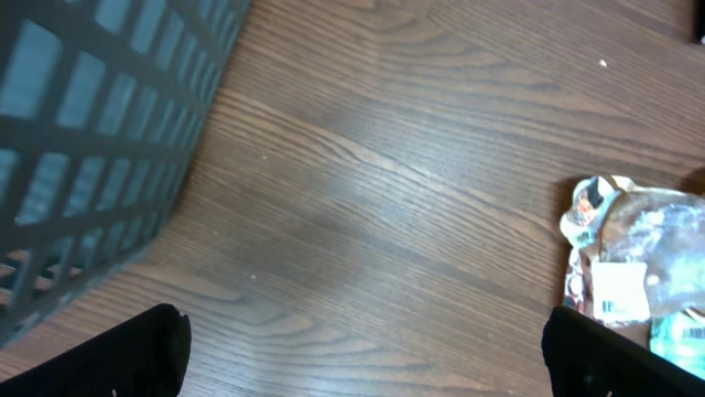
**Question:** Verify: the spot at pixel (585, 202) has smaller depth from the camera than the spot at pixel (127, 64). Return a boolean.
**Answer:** false

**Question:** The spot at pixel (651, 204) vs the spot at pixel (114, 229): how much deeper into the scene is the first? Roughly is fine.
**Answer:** roughly 4 in

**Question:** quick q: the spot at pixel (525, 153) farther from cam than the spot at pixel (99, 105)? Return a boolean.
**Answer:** true

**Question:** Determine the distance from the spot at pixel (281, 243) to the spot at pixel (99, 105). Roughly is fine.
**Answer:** roughly 8 in

